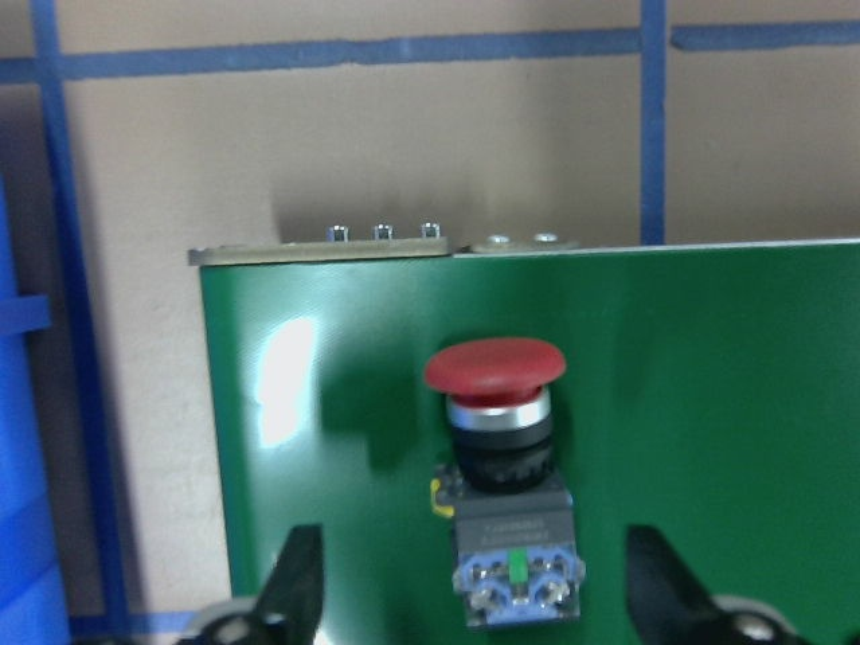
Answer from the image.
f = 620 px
What's the left-right and up-down distance between where the gripper is pointing and the red mushroom-capped push button seen at (488,372) (cm)? Reply in plain English.
0.5 cm right and 3.8 cm up in the tool frame.
How far forward along the tool axis does the red mushroom-capped push button seen at (488,372) sit relative to the gripper's fingertips (cm)? Reply in plain English.
Approximately 4.1 cm.
